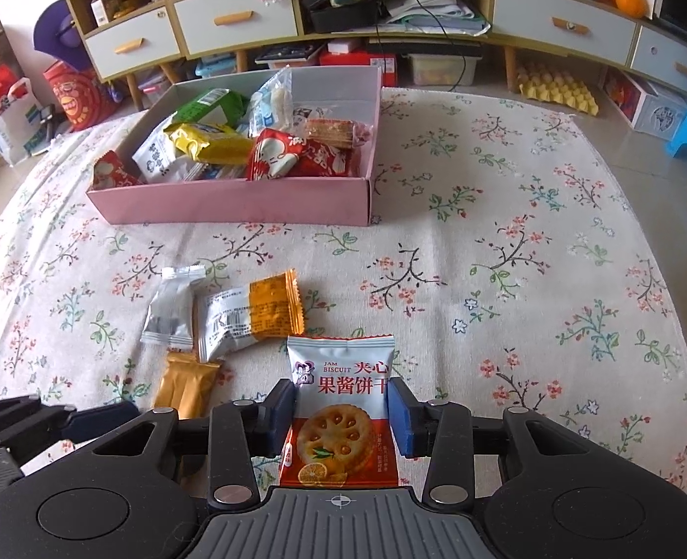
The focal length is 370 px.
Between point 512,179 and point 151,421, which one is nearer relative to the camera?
point 151,421

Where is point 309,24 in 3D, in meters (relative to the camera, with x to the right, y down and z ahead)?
(-0.093, -0.709, 0.847)

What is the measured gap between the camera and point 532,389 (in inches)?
7.09

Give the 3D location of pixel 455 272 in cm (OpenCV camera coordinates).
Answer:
(7.2, -0.5, 22.9)

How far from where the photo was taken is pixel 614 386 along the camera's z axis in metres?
0.171

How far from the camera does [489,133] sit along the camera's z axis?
317mm

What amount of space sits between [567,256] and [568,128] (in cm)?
19.8

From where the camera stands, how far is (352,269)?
23.7 cm

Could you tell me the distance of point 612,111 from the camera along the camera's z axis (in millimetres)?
902

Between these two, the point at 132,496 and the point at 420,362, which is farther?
the point at 420,362

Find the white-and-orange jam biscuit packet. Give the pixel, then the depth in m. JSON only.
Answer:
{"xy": [341, 402], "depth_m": 0.127}

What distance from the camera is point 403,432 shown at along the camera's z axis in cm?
9.2

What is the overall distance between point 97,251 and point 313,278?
7.85 inches

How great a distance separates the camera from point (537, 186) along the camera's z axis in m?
0.271

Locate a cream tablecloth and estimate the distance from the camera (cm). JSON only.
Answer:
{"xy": [514, 194], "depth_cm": 26.7}

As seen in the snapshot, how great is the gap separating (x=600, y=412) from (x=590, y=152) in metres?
0.265

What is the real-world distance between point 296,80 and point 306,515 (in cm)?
39.0

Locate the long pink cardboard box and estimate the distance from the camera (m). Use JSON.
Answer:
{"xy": [243, 204], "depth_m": 0.253}

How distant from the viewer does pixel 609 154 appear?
0.776 meters

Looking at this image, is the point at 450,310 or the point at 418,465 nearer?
the point at 418,465

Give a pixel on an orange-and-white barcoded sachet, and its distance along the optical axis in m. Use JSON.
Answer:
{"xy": [248, 318], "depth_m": 0.207}

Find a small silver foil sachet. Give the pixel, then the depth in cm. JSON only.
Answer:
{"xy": [171, 310], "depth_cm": 21.3}
